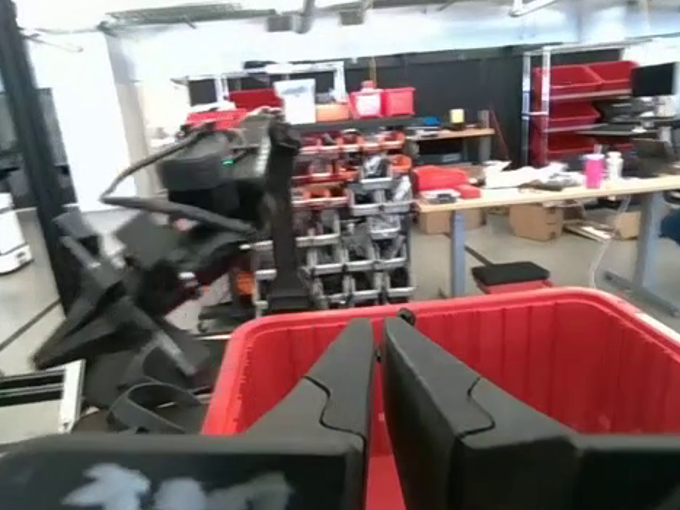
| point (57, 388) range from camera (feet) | 2.6 |
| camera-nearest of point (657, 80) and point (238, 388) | point (238, 388) |
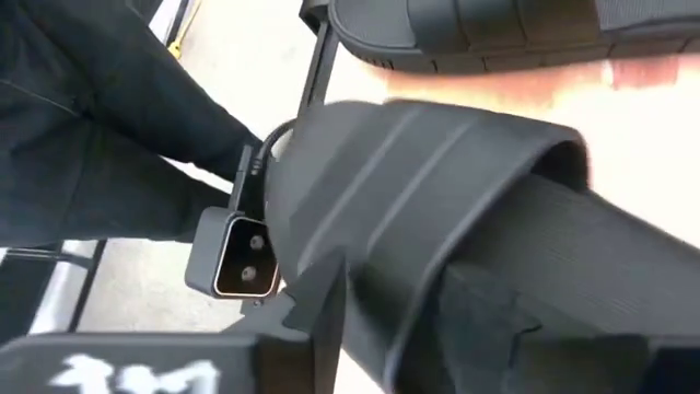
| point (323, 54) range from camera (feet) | 0.8 |
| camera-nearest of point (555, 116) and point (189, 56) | point (555, 116) |
